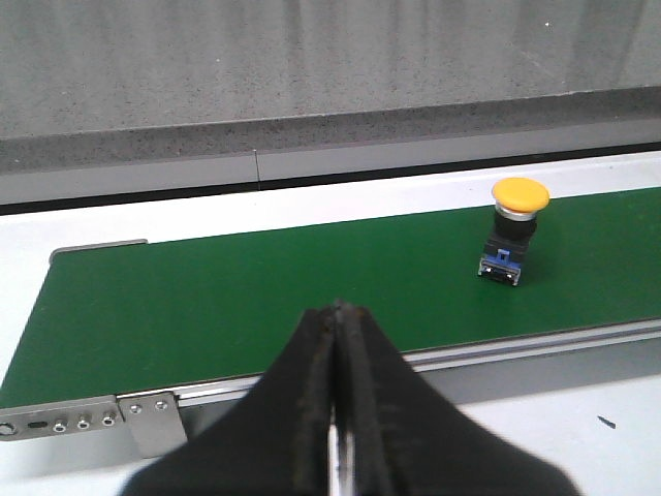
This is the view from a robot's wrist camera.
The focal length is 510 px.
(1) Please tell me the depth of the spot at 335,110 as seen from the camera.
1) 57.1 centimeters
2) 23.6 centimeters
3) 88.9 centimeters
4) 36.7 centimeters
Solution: 1)
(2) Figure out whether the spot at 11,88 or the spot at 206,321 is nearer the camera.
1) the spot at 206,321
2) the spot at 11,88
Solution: 1)
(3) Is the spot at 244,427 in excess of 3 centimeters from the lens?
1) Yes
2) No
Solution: 1)
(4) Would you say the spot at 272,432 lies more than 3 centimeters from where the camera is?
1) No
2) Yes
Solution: 2)
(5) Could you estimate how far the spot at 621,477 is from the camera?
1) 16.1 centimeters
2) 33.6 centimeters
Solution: 2)
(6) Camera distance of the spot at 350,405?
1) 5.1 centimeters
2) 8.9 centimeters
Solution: 2)
